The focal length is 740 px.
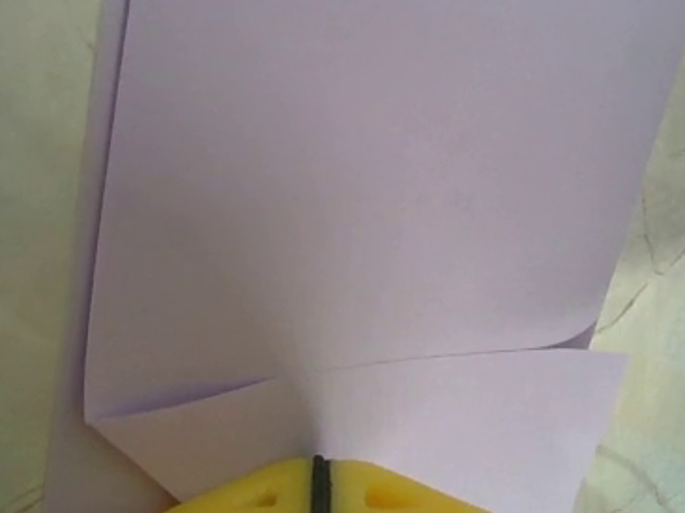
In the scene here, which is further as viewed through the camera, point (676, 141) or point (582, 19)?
point (676, 141)

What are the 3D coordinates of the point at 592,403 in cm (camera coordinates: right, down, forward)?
(5.1, 3.0, 15.4)

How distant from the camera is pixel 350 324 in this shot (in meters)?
0.090

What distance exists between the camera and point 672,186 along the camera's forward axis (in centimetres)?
14.3

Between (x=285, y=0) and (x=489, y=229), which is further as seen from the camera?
(x=489, y=229)

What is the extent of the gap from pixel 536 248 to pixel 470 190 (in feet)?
0.077

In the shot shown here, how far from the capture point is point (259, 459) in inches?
3.42

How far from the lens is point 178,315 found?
70mm

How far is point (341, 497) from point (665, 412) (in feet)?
0.467

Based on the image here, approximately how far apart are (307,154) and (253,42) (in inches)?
0.54

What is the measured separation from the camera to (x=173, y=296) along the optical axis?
0.069m

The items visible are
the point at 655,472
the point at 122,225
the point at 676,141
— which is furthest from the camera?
the point at 655,472

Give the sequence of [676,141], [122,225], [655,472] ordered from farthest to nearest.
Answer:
[655,472] > [676,141] > [122,225]

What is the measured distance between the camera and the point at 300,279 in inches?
3.16

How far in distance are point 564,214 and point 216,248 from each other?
6.6 cm

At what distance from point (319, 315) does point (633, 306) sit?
0.298ft

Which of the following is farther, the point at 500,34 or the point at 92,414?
the point at 500,34

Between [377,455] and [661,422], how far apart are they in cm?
12.0

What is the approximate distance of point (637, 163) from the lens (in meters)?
0.128

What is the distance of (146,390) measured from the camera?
7.1 cm

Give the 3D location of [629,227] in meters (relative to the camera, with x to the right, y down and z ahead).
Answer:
(0.052, -0.005, 0.136)

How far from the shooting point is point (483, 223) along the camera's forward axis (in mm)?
101

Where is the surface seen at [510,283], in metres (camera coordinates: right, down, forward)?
(0.025, 0.004, 0.112)
